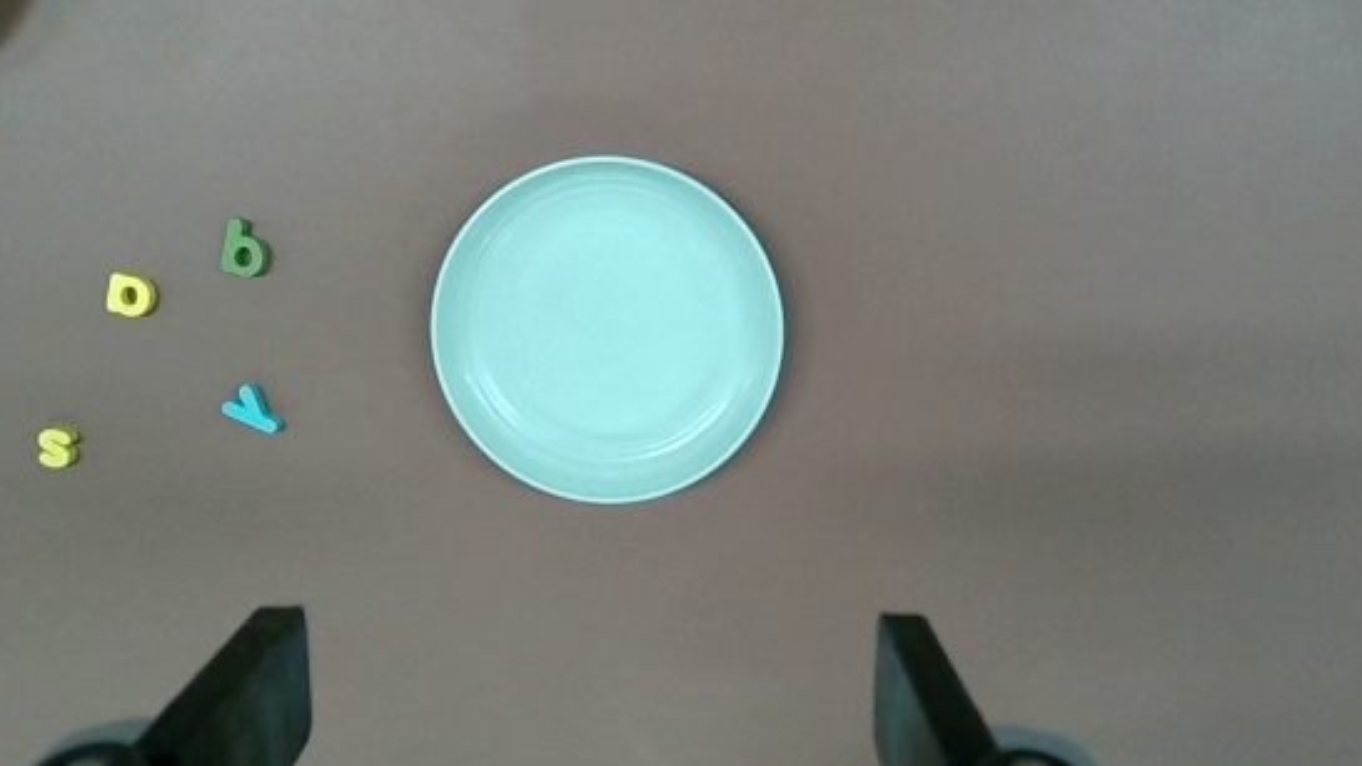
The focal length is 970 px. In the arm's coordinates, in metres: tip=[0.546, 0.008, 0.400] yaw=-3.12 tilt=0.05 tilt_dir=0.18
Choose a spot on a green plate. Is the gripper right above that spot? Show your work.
Green plate: at (607, 330)
Where the gripper would land: (676, 300)
Gap right in the image ≈ -0.040 m
Gap up in the image ≈ -0.017 m
Image right, in the arm's axes = (cos(yaw), sin(yaw)) = (cos(-3.12), sin(-3.12)) = (-1.000, -0.022)
Image up, in the arm's axes = (-sin(yaw), cos(yaw)) = (0.022, -1.000)
Move = gap right × image right + gap up × image up = -0.040 × (-1.000, -0.022) + (-0.017) × (0.022, -1.000) = (0.040, 0.018) m
Goal = tip + move = (0.546, 0.008) + (0.040, 0.018) = (0.586, 0.026) m
Length of the move = √(0.040² + 0.018²) = 0.044 m
Lined up (within 0.02 m)? 0.044 ≥ 0.02, so no
